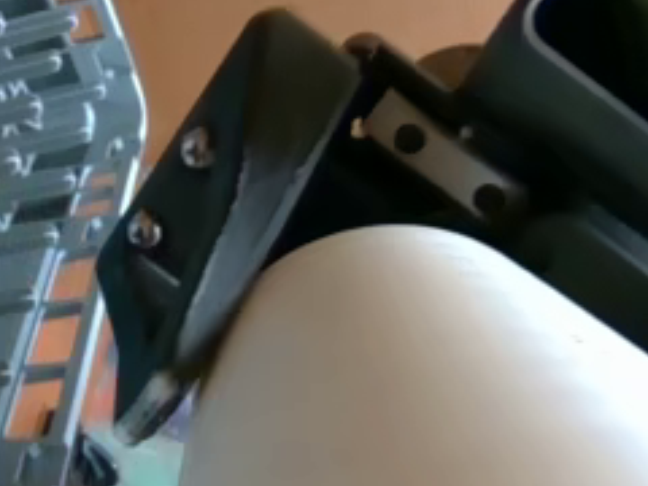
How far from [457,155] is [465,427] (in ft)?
0.362

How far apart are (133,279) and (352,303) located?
6.6cm

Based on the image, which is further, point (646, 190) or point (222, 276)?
point (646, 190)

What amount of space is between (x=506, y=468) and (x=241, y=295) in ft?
0.205

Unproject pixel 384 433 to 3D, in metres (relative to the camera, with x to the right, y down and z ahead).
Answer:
(0.005, 0.017, 0.078)

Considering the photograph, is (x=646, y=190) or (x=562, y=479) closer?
(x=562, y=479)

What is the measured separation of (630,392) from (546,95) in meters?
0.101

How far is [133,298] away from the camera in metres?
0.151

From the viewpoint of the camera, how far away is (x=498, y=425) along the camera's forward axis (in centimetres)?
7.6

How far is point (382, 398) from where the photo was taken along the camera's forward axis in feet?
0.273

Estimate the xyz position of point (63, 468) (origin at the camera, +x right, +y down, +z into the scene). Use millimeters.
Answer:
(-132, 115, 427)

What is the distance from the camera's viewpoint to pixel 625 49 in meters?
0.161

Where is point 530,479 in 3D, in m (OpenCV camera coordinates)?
(0.015, 0.018, 0.069)

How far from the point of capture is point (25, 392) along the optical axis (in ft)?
1.602

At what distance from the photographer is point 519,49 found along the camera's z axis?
6.69 inches

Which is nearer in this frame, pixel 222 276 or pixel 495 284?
pixel 495 284

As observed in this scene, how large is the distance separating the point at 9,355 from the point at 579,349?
1.451 feet

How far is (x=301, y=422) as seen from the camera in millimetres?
84

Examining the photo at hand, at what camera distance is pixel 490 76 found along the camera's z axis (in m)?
0.181

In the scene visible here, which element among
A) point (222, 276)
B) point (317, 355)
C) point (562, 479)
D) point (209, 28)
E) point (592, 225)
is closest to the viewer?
point (562, 479)

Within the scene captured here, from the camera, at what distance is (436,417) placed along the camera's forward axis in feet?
0.257

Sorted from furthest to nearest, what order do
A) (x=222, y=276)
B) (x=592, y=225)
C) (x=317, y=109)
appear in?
(x=592, y=225), (x=317, y=109), (x=222, y=276)

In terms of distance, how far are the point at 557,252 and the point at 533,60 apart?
0.035 metres
